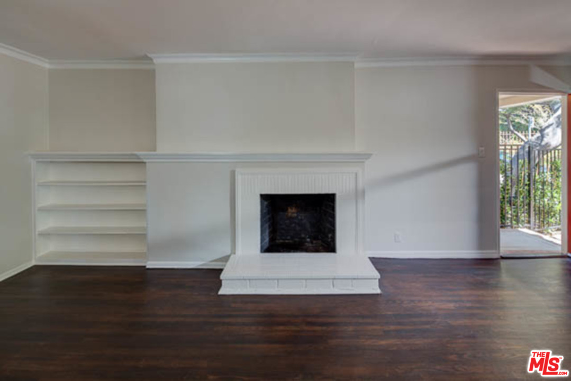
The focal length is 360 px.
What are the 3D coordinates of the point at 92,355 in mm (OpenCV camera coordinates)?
(-1125, 965, 2117)

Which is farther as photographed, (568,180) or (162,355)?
(568,180)

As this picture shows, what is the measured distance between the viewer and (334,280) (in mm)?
3141

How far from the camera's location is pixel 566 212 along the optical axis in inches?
165

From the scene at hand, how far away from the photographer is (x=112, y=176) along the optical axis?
14.0 feet

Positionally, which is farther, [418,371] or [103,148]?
[103,148]

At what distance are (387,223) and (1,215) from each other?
157 inches

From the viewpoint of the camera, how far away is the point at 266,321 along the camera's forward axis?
2.55m

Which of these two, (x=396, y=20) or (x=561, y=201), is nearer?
(x=396, y=20)

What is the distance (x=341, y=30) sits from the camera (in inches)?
122

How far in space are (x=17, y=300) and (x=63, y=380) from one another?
153 centimetres

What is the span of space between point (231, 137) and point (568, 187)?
3.88 metres

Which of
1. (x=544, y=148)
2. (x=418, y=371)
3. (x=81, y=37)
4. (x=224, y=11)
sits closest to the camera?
(x=418, y=371)

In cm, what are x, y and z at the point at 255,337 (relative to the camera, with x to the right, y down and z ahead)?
(-19, 94, 232)

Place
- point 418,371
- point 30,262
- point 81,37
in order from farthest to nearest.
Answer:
point 30,262 → point 81,37 → point 418,371

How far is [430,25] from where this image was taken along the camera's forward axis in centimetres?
301

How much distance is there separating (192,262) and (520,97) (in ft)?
19.2

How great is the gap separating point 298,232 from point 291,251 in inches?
10.8

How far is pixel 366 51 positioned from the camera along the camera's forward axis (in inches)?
146

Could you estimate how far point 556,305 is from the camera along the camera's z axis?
2.82 m

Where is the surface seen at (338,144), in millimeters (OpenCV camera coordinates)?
(575, -498, 3900)

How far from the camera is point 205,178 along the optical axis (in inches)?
151

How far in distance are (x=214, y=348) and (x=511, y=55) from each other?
4.12 m
